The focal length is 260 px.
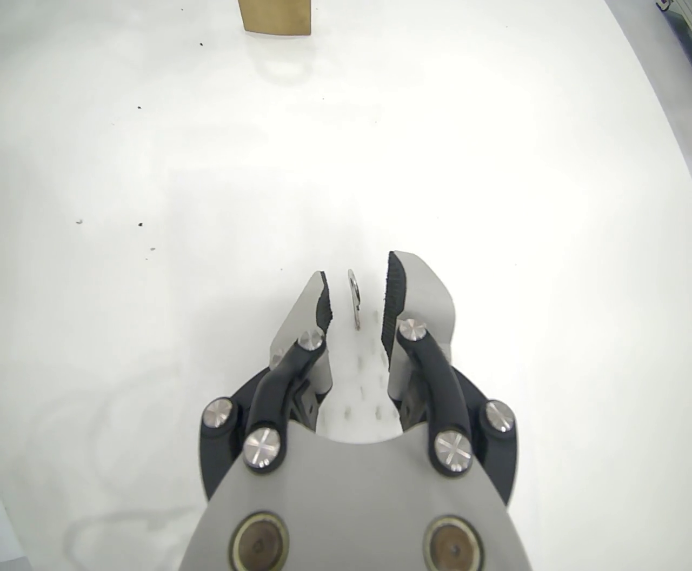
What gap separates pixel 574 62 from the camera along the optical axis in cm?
16.6

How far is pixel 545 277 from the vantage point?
131 mm

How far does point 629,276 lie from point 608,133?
0.097m

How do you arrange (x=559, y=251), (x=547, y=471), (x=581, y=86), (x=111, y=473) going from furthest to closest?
(x=581, y=86) > (x=559, y=251) > (x=547, y=471) > (x=111, y=473)

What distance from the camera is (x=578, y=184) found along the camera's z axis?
0.145m

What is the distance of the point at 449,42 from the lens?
149 mm

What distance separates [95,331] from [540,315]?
8.00 inches

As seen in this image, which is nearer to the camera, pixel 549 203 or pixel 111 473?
pixel 111 473

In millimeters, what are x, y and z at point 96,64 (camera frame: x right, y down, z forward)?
(-137, -112, 120)

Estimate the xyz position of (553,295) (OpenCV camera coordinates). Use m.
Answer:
(0.105, 0.012, 0.130)

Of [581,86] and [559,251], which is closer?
[559,251]

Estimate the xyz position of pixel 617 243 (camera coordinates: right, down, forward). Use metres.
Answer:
(0.157, -0.016, 0.142)

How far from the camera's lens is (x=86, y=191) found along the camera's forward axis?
0.107 meters

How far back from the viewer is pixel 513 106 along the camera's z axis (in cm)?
14.8

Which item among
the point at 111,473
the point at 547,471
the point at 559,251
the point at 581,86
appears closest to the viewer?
the point at 111,473

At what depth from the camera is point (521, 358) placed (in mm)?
121

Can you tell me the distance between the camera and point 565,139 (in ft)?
0.491

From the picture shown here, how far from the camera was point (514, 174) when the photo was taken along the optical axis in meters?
0.139

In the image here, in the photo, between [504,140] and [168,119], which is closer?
[168,119]

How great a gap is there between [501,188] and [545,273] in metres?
0.050

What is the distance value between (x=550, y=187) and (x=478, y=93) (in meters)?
0.068

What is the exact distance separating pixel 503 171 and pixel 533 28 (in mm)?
129

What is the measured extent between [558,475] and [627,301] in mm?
103
